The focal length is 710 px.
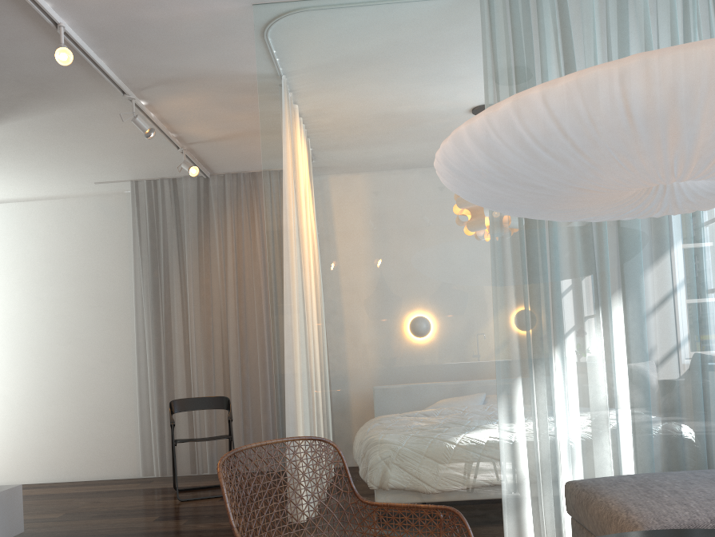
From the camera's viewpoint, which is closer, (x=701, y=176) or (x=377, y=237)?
(x=701, y=176)

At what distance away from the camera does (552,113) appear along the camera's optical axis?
70.6 inches

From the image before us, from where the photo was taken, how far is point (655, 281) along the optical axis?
338 cm

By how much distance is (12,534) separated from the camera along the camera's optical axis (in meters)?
4.27

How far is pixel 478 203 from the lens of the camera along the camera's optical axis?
2480 mm

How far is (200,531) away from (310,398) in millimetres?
1515

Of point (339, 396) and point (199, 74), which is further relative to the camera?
point (199, 74)

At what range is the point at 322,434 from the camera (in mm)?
3353

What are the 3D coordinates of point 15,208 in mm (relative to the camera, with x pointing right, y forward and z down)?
(-3357, 6995, -580)

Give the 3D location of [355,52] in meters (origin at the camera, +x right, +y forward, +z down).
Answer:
(-0.01, 3.59, -1.05)

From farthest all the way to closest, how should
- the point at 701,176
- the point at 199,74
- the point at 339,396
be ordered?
the point at 199,74 → the point at 339,396 → the point at 701,176

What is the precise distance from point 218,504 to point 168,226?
270cm

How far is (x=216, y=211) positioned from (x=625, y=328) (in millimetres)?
4153

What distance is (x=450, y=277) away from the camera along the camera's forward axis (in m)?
3.42

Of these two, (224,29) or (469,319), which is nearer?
(469,319)

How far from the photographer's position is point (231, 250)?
21.2ft

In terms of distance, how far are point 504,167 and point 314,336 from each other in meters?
1.63

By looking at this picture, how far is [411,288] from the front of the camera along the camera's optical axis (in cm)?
342

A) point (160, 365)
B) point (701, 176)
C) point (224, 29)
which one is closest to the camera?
point (701, 176)

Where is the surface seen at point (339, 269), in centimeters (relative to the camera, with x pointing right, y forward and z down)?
(-9, 345, 1)

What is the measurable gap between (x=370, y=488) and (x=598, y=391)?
46.5 inches

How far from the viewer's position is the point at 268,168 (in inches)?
139

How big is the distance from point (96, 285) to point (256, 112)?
9.28 feet
